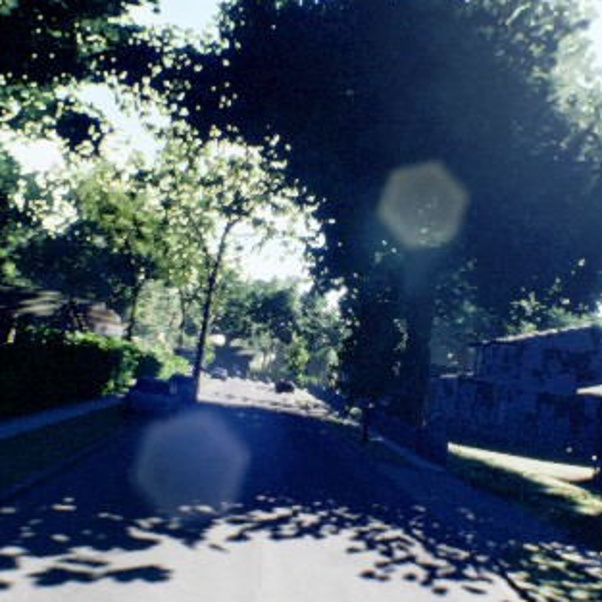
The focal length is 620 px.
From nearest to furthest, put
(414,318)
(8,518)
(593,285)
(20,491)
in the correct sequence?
(8,518), (20,491), (593,285), (414,318)

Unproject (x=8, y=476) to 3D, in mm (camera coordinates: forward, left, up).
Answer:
(12014, 5617, -3399)

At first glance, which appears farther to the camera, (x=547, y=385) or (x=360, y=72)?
(x=547, y=385)

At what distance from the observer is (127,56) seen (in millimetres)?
31052

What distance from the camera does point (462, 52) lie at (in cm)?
2817

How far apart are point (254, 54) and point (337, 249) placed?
50.5 ft

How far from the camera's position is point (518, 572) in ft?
35.7

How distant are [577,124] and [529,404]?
933 inches

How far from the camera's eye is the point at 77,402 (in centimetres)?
2669

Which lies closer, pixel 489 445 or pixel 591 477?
pixel 591 477

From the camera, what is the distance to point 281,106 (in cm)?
3409

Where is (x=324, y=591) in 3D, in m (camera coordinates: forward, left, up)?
(8.64, -0.34, -4.14)

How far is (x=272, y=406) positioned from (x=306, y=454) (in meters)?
24.0

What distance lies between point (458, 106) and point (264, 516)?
21.0m

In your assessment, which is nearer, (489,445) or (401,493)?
(401,493)

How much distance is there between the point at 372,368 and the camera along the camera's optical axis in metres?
29.2

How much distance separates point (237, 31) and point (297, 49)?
3830 millimetres

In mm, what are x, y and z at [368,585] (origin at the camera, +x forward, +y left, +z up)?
(9193, -1039, -4333)

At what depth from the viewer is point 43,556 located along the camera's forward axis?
8348 millimetres

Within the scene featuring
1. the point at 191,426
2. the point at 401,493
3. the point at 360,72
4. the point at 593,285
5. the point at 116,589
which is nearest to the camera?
the point at 116,589

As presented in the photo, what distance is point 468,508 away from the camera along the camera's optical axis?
16.6 metres

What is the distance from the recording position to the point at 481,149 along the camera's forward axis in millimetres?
26523

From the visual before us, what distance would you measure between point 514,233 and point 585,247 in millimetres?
5687
